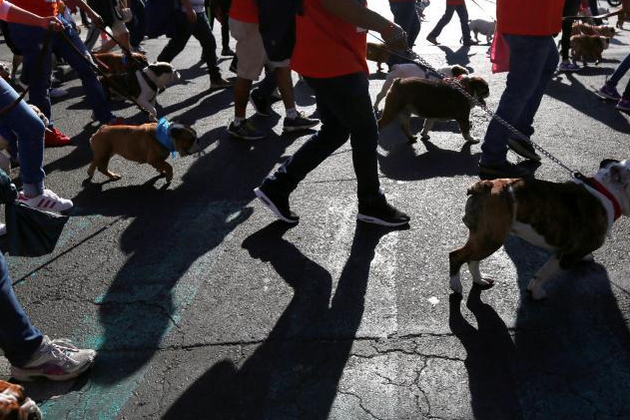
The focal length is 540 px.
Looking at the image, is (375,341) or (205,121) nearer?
(375,341)

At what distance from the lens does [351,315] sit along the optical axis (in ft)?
10.9

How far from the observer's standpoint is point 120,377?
9.85 ft

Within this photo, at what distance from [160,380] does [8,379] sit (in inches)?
33.2

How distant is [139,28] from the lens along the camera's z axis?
11559mm

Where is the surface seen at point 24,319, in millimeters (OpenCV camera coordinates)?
(-1450, 557, 2836)

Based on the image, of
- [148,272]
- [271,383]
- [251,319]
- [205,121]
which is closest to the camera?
[271,383]

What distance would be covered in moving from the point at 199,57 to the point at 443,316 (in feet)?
33.4

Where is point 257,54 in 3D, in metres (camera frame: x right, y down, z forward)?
(-0.65, -1.79, 6.46)

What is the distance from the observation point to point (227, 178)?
5.59 m

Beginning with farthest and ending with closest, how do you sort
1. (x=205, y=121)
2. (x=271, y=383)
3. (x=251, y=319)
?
(x=205, y=121) > (x=251, y=319) > (x=271, y=383)

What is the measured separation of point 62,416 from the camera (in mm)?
2763

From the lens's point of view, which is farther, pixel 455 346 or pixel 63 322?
pixel 63 322

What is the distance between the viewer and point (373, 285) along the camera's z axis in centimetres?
361

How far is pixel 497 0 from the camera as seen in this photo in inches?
185

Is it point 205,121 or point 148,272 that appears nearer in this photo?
point 148,272

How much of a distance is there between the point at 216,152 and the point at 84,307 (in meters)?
2.97

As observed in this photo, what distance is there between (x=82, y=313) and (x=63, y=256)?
2.90 ft

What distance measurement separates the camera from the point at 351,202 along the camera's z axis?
15.9ft

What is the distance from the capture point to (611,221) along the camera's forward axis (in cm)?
313

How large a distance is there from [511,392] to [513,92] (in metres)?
2.96

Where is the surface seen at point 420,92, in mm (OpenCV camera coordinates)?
(1165, -1285, 5888)

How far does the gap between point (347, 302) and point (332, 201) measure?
1.60 m
